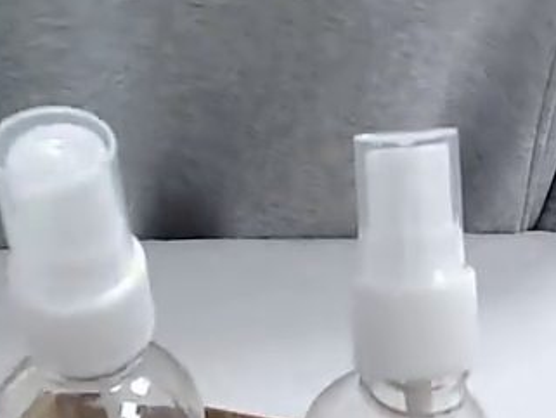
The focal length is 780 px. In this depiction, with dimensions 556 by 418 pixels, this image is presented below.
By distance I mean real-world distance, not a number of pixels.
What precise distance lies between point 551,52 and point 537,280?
105 mm

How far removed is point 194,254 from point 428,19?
152 mm

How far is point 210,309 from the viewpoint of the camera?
0.347 meters

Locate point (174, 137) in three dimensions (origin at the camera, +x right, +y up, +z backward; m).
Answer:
(-0.049, 0.033, -0.376)

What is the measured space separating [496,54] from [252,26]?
11.0cm

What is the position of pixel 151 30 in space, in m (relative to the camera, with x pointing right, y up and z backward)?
(-0.053, 0.074, -0.343)

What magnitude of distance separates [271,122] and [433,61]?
0.079m

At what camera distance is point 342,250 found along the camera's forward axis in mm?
391

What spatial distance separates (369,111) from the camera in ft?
1.201

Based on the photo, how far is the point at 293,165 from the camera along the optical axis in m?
0.383

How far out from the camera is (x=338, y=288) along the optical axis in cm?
36.4

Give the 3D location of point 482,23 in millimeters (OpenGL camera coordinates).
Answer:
(89, 80, -346)

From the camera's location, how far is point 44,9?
336mm

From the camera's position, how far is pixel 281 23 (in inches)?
13.48

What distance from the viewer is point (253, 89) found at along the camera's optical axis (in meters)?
0.360

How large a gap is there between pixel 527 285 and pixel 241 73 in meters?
0.165

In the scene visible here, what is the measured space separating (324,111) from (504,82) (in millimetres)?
84

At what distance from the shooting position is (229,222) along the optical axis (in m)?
0.401
